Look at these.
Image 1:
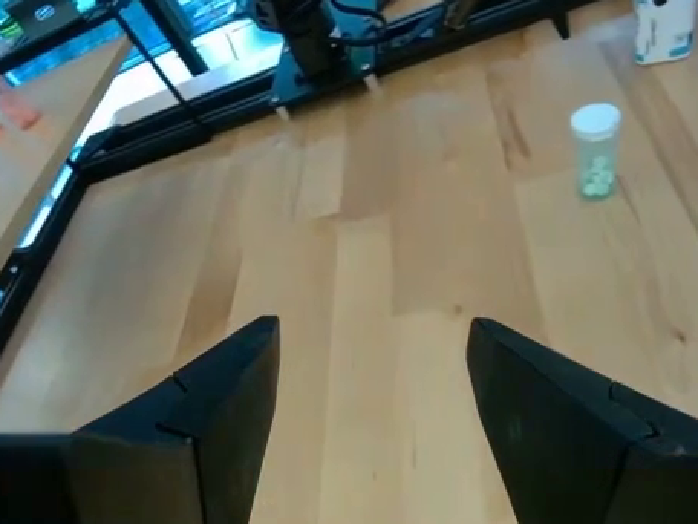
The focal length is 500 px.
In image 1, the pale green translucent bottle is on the right.
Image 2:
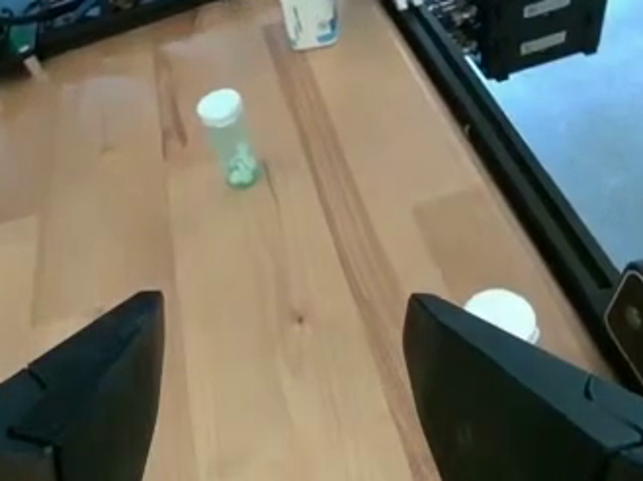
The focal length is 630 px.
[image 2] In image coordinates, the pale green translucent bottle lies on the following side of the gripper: left.
